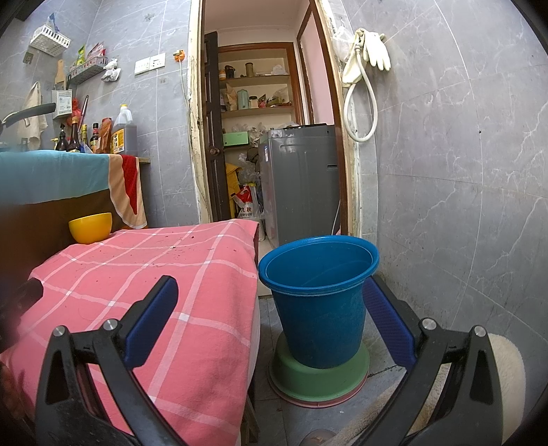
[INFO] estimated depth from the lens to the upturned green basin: 0.438 metres
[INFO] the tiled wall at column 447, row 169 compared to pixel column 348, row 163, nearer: the tiled wall at column 447, row 169
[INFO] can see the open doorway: 1
